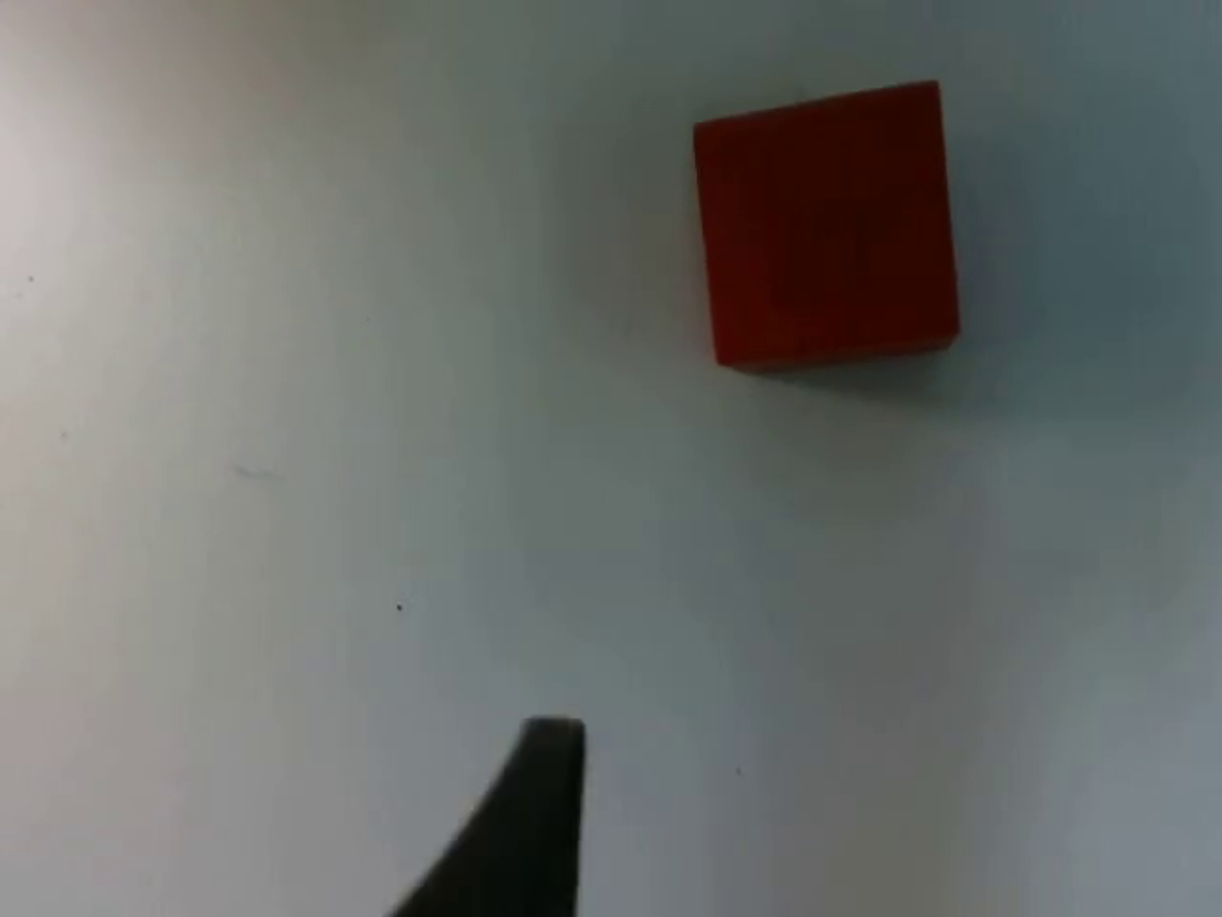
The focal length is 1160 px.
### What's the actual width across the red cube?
Around 4.8 cm.

